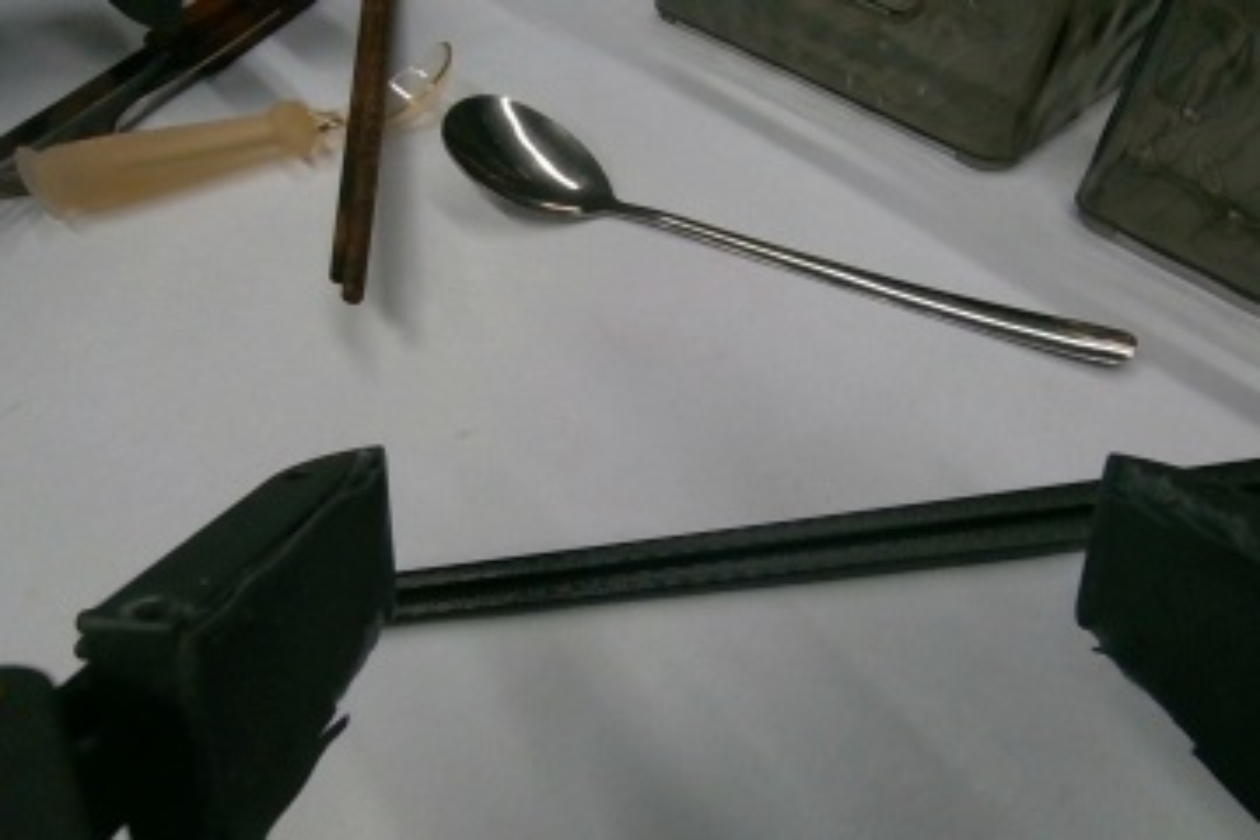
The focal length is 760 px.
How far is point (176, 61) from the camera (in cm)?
26.9
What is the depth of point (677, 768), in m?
0.123
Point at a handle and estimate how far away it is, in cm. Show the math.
Pixel: (99, 173)
Endpoints: (164, 131), (174, 189)
Span in the image = sqrt((174 - 164)^2 + (189 - 131)^2) = 59 px
Real span: about 1.8 cm
Distance from the camera = focal length * real span / span in the image = 760 * 1.8 / 59 = 23.2 cm
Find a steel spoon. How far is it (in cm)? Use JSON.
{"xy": [512, 148], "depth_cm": 20.3}
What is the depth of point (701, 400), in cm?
16.7
